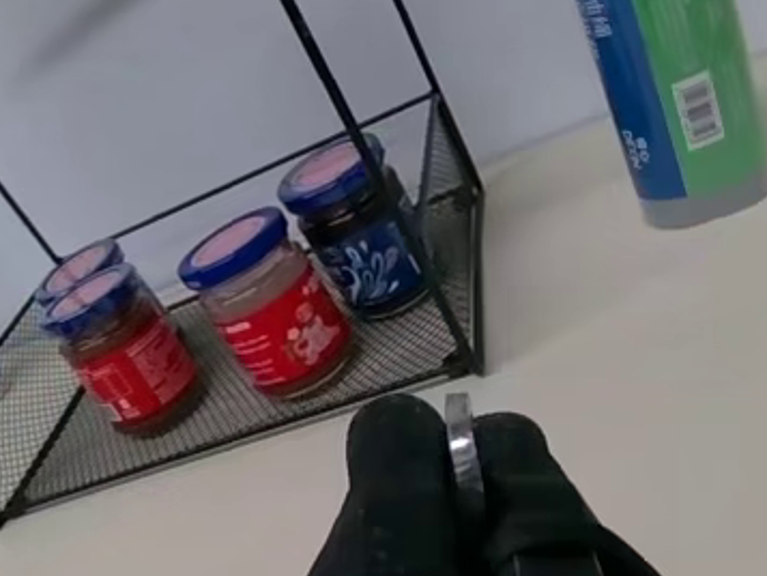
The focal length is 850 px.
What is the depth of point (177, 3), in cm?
51.2
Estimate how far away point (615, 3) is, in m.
0.334
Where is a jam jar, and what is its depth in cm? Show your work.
Pixel: (267, 301)
Edge pixels: (220, 228), (324, 381)
Size in the image = √((324 − 220)² + (381 − 228)²) = 185 px
Physical size ≈ 9.1 cm
Depth = focal length × physical size / size in the image = 850 × 9.1 / 185 = 41.8 cm
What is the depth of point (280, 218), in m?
0.404
